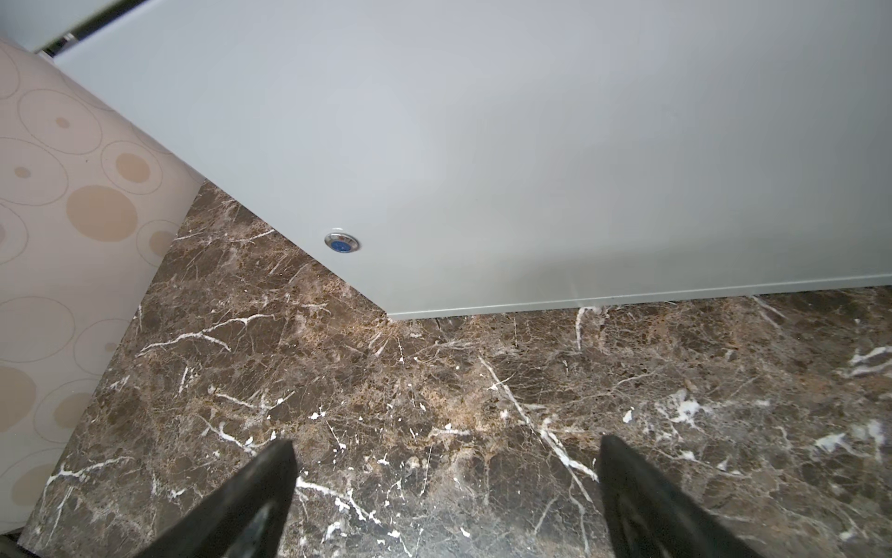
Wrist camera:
In the gripper's forward direction, the gap from the tips to the small round lock at 342,242 measures 17.1 centimeters.
The lateral move that lines the hand up with the small round lock at 342,242 is 7.9 centimeters to the left.
